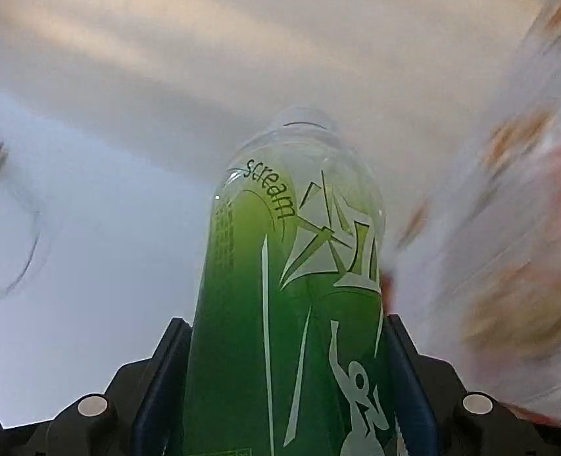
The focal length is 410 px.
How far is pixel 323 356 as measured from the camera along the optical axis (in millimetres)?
86

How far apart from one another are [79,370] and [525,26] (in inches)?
70.44

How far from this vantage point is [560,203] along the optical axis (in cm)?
37.1

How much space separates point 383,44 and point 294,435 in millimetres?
1227

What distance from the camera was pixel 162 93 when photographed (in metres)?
1.49

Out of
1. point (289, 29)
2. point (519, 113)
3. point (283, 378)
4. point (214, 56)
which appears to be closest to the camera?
point (283, 378)

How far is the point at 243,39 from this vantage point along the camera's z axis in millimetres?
1244

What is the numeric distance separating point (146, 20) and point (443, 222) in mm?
1206

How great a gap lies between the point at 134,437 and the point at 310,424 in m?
0.04

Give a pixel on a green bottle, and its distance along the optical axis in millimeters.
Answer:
(289,354), 85 millimeters

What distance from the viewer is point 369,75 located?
3.919ft

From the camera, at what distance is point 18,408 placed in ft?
3.46

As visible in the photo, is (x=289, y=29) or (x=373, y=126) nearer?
(x=289, y=29)

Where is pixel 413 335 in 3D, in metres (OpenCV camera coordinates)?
(0.209, 0.171, 0.601)

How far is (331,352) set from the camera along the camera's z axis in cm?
8.8

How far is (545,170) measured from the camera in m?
0.42

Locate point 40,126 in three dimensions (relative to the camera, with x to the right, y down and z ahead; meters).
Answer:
(-1.241, -0.525, 1.781)

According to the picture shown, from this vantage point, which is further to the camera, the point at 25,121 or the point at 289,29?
the point at 25,121
